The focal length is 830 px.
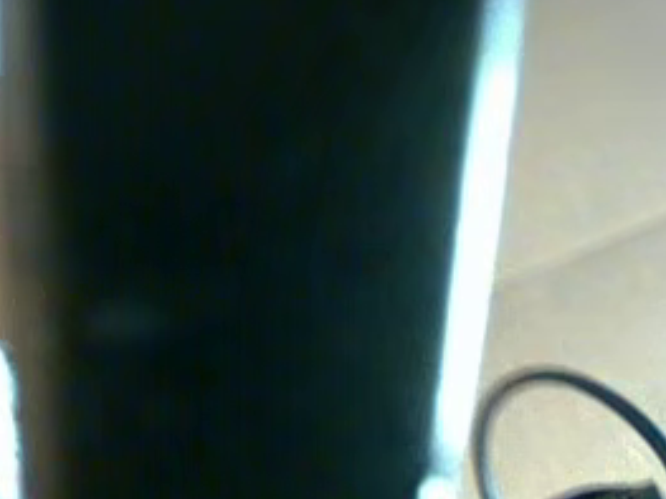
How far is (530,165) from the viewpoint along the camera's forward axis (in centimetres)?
86.1

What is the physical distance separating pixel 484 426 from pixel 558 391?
84mm

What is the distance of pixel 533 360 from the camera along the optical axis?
882 millimetres

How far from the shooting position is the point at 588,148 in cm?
84.4

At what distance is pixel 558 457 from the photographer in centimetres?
88.4

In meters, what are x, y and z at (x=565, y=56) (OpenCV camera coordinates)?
(0.219, -0.185, 0.838)

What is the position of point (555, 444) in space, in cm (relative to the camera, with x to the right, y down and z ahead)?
(22.4, 20.1, 88.4)

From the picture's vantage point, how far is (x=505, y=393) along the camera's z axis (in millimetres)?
892

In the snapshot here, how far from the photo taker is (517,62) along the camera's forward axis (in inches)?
33.46

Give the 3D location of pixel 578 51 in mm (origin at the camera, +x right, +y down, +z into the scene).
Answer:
(229, -188, 833)

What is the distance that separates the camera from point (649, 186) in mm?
835

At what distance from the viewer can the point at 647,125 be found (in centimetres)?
82.8

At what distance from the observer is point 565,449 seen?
88.2cm
